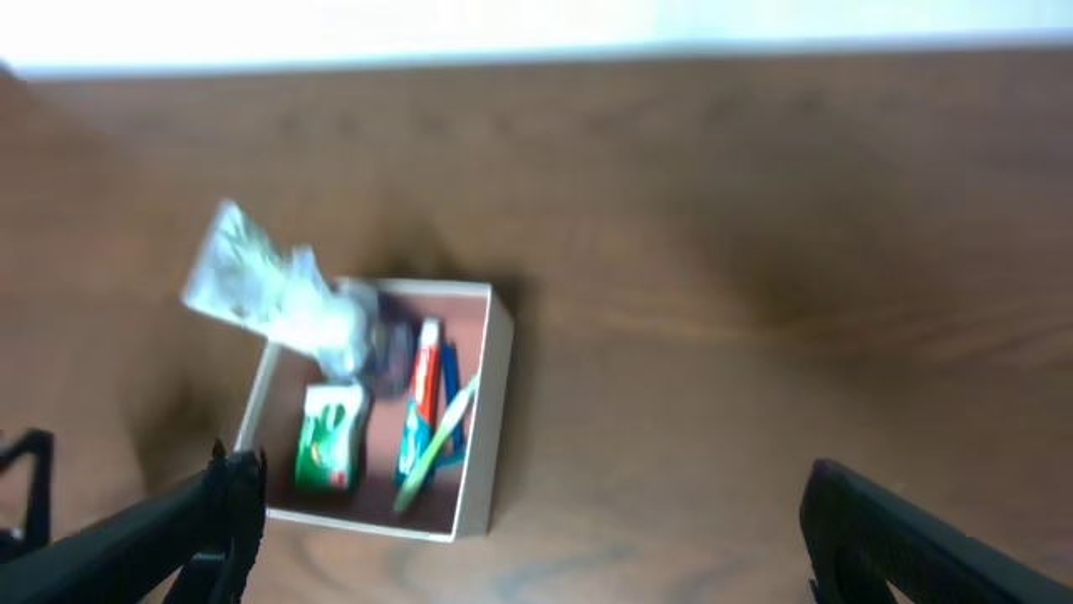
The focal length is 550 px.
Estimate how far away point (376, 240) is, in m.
0.60
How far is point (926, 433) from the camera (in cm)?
43.1
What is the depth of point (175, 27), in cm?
71.1
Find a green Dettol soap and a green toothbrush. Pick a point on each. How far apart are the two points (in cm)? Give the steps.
Green Dettol soap: at (326, 462), depth ≈ 45.7 cm
Green toothbrush: at (456, 410), depth ≈ 47.5 cm
Offset in the image plane ≈ 11.6 cm
Depth offset = 47.5 - 45.7 = 1.8 cm
Total distance = √(offset in the image plane² + depth offset²) = √(11.6² + 1.8²) = 11.7 cm
